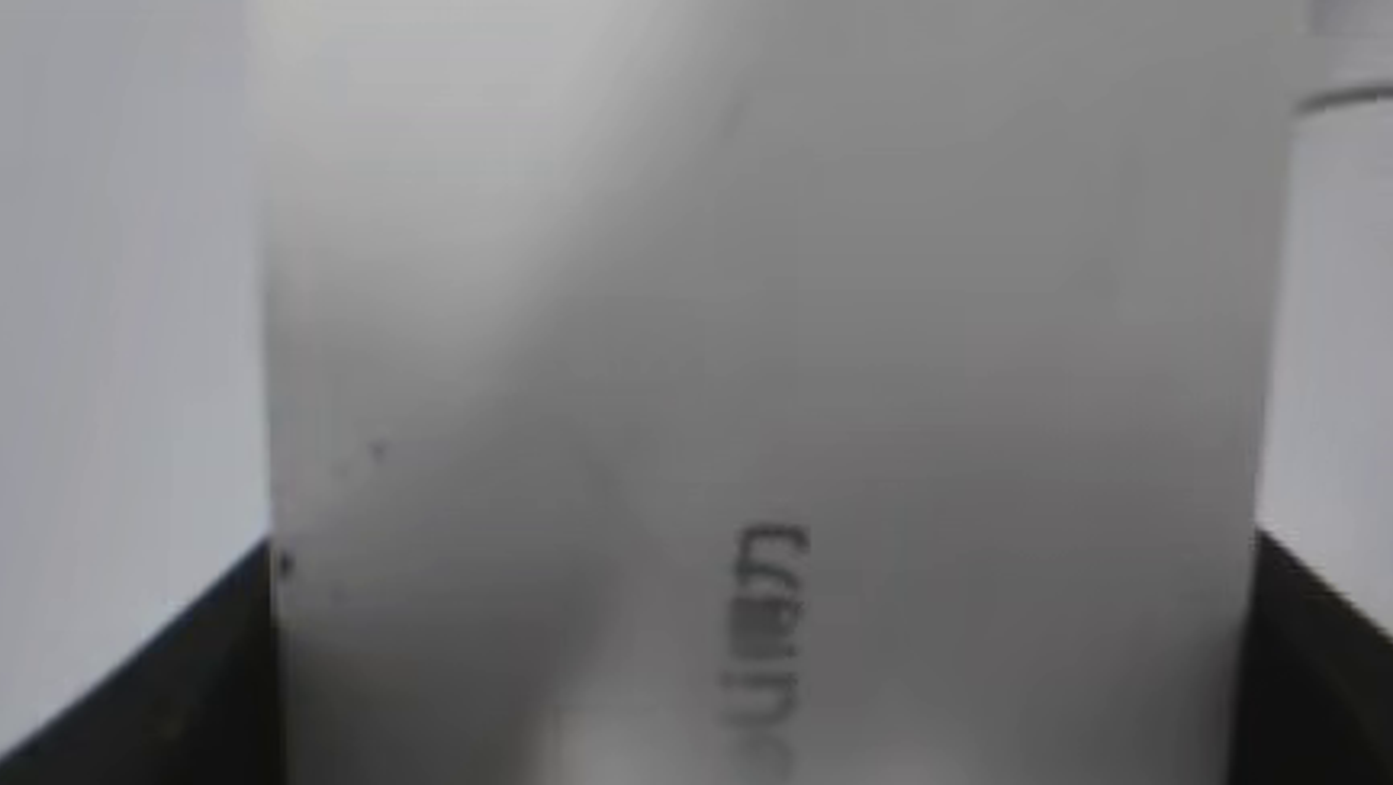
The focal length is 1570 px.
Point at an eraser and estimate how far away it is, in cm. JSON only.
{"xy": [760, 213], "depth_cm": 9.7}
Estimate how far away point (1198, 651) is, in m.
0.10
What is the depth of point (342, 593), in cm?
10.0
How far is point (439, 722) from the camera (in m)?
0.10
